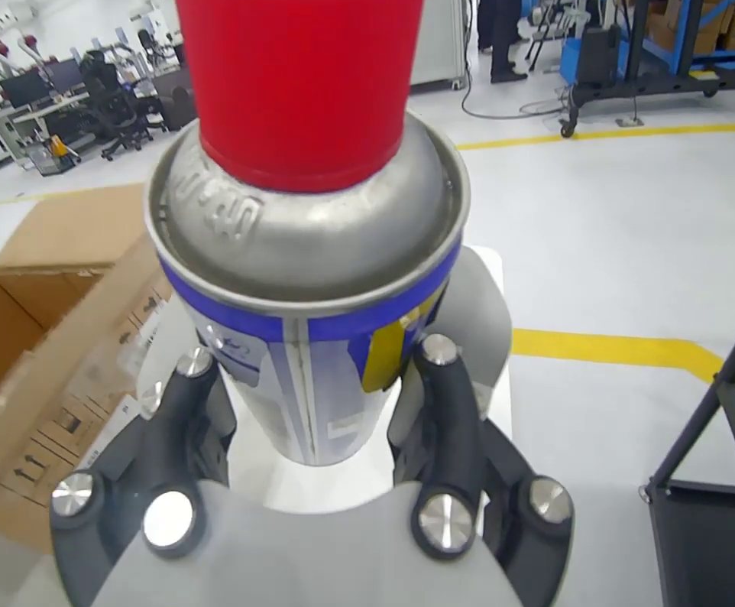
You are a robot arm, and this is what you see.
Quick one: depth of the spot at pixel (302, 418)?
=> The spot at pixel (302, 418) sits about 9.9 cm away.
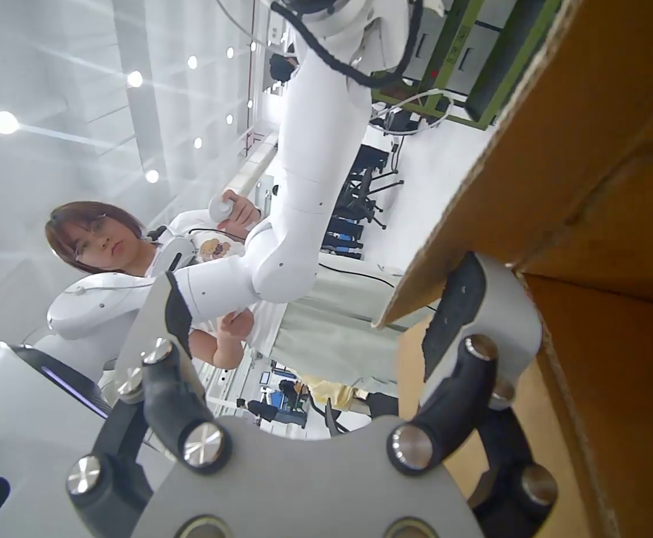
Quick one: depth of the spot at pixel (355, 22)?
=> The spot at pixel (355, 22) sits about 19.2 cm away.
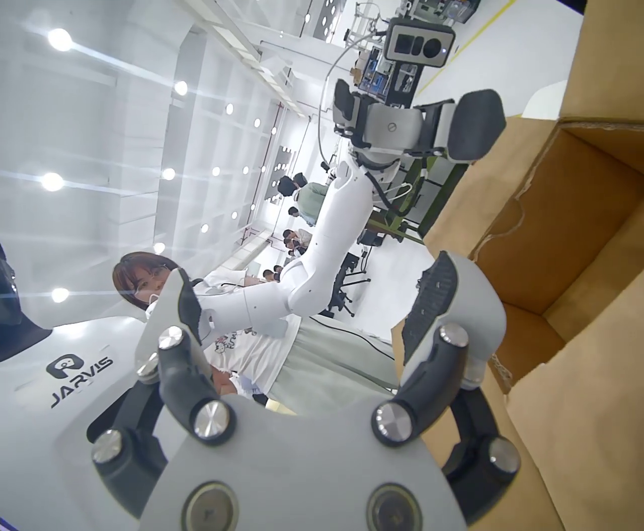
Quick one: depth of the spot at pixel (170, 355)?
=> The spot at pixel (170, 355) sits about 7.4 cm away.
